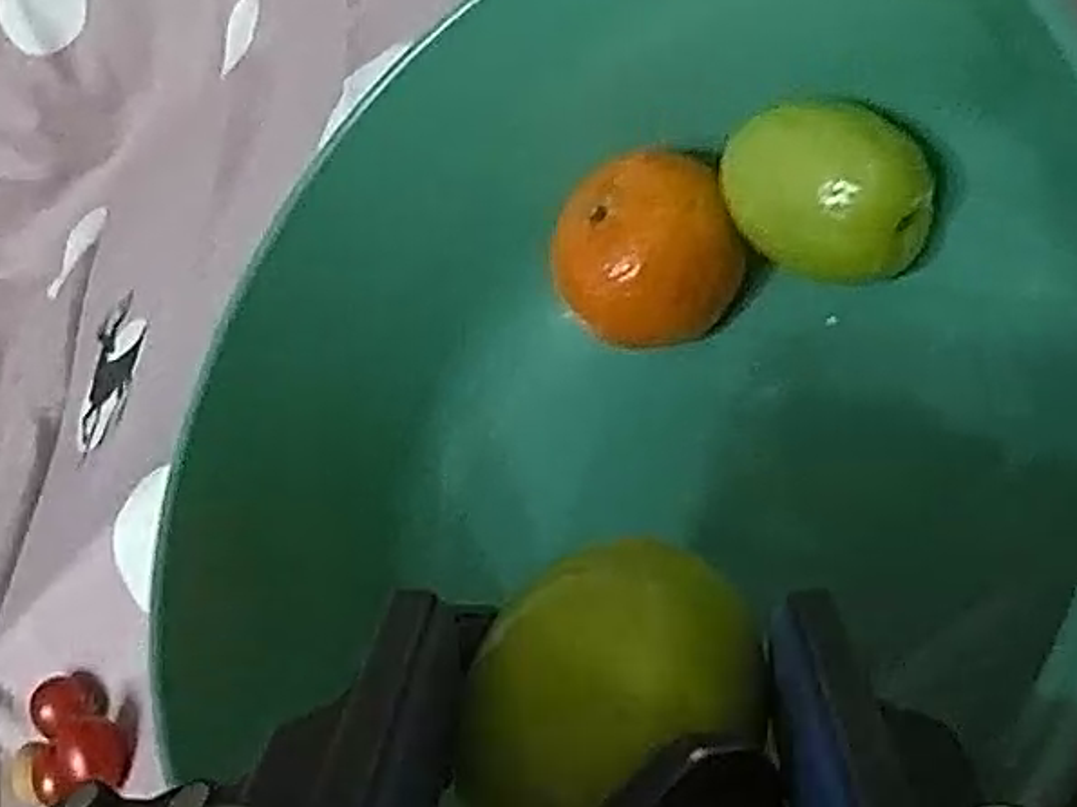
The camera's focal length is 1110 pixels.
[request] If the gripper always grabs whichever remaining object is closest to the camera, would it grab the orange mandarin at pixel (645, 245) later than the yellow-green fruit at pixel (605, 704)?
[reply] yes
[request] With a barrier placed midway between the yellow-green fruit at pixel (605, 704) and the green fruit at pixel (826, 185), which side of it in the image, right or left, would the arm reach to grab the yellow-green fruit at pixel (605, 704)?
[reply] left
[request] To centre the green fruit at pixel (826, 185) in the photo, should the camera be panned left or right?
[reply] right
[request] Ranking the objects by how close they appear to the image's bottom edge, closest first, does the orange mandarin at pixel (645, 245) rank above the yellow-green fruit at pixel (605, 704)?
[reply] no
